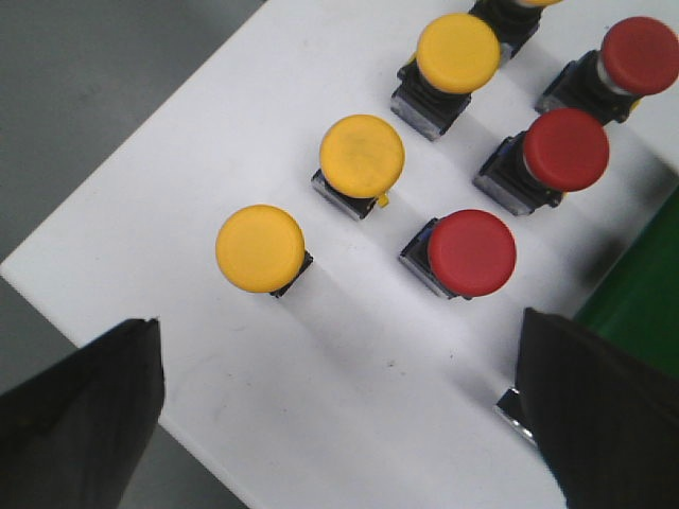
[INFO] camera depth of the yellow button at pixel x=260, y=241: 0.222 meters
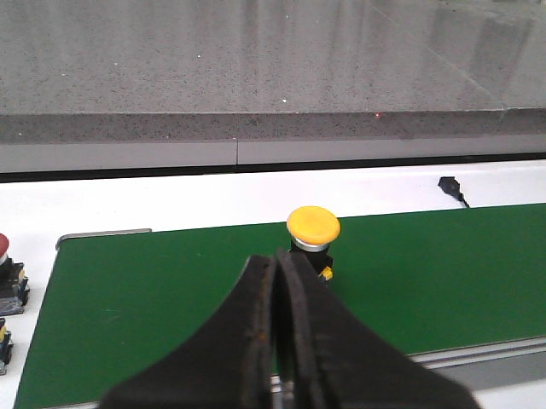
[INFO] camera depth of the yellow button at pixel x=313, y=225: 0.314 meters
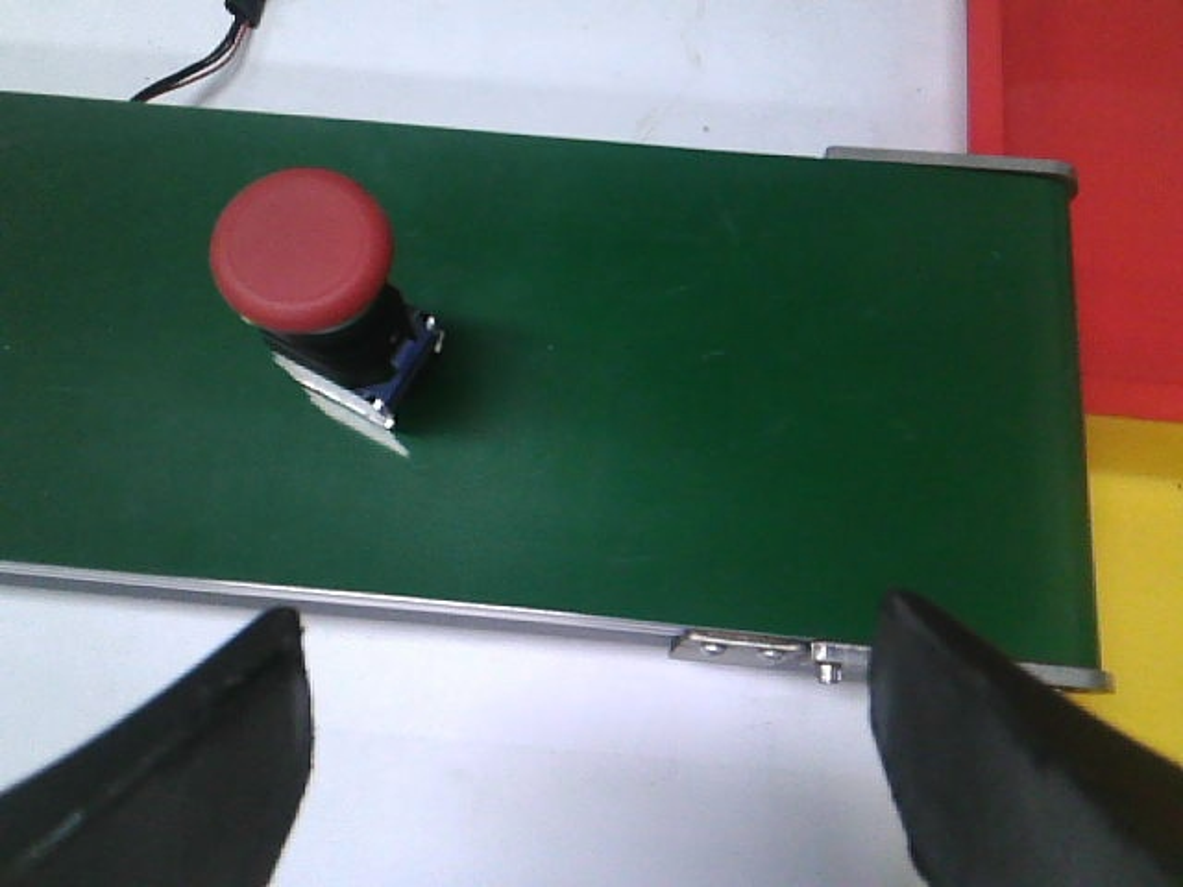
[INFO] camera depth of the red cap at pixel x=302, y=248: 0.187 meters
